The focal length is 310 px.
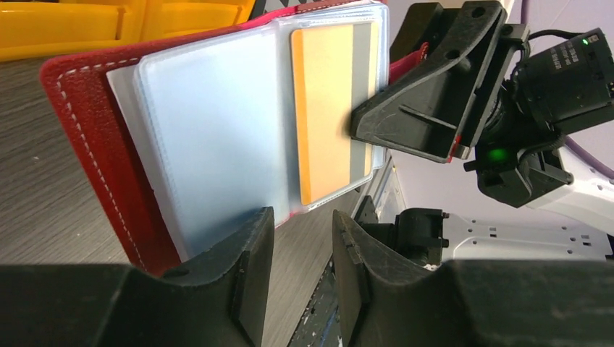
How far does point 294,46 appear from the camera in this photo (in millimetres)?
125

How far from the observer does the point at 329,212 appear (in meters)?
0.492

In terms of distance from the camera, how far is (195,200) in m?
0.117

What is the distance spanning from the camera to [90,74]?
0.305 feet

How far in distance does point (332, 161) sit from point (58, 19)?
164 millimetres

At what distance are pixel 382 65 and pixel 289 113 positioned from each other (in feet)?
0.210

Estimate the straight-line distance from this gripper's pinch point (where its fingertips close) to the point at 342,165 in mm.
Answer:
36

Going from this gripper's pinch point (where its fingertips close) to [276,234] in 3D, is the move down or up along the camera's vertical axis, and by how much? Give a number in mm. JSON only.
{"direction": "down", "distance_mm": 54}

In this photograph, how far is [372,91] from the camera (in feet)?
0.547

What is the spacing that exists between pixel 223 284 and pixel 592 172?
388 millimetres

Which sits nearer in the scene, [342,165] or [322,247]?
[342,165]

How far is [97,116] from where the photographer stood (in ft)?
0.318

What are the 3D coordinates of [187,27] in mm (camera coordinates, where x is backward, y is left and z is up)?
(-245, 94, 115)

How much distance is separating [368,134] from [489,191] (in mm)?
201

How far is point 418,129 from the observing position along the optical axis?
194 mm

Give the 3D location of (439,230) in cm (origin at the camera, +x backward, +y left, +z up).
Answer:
(-46.8, -19.9, -8.6)

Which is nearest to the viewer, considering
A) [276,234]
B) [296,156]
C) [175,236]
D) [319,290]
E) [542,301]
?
[542,301]

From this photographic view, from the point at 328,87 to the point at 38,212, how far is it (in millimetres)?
185

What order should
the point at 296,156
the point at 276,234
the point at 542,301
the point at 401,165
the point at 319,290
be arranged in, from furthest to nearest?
the point at 401,165 > the point at 319,290 > the point at 276,234 > the point at 296,156 > the point at 542,301

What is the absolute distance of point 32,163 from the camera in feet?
0.603

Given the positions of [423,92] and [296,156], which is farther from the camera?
[423,92]

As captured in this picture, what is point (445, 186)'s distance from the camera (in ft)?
2.538

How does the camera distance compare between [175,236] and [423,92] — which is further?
[423,92]

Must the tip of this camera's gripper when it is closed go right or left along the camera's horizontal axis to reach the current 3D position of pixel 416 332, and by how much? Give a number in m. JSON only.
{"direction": "right", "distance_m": 0.018}

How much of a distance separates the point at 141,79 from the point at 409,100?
13.9 centimetres

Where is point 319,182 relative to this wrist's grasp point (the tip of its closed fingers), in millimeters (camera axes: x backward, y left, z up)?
(-11, -10, 14)

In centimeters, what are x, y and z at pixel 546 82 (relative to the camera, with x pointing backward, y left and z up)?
(-23.1, -17.9, 6.9)
